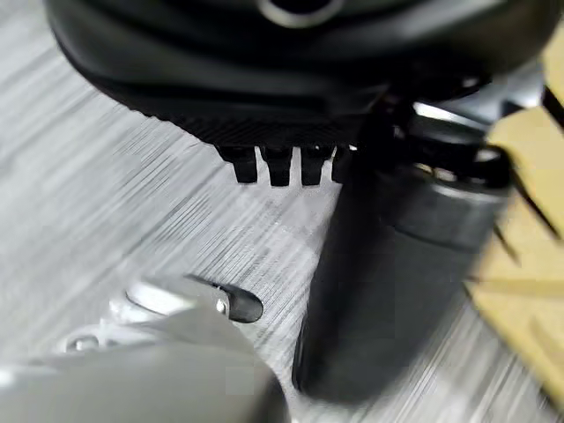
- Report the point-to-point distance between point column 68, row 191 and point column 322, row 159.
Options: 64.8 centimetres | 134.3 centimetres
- 64.8 centimetres
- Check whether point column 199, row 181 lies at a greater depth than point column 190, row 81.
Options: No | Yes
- Yes
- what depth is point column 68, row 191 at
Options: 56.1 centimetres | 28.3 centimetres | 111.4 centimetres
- 56.1 centimetres
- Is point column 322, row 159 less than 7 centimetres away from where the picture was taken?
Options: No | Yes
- No
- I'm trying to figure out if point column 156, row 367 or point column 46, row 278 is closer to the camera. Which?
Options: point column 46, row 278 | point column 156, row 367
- point column 156, row 367
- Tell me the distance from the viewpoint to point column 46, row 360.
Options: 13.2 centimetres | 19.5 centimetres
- 13.2 centimetres
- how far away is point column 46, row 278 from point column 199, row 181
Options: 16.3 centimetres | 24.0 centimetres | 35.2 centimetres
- 35.2 centimetres
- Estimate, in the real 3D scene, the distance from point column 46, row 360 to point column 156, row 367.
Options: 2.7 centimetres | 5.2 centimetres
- 5.2 centimetres
